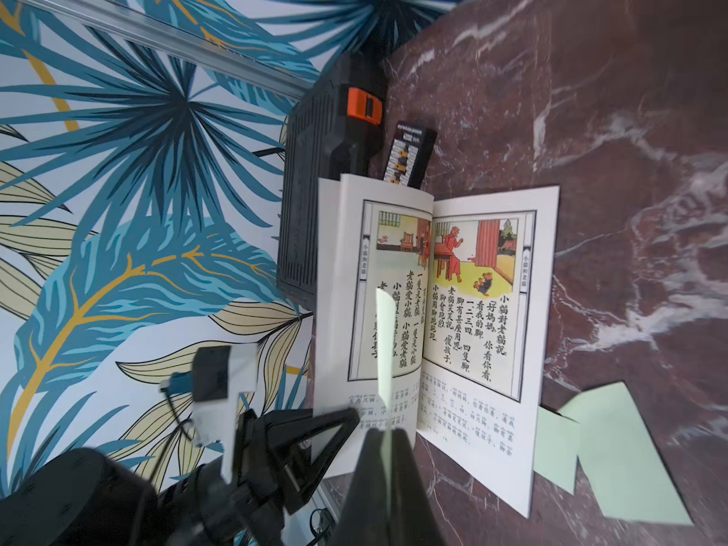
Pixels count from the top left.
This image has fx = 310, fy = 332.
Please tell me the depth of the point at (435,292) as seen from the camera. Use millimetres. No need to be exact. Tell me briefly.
The depth is 358 millimetres.
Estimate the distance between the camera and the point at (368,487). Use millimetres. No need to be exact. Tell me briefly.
Close to 71 millimetres.
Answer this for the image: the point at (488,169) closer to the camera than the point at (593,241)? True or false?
false
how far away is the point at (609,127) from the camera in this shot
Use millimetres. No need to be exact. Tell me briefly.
It's 213 millimetres away.
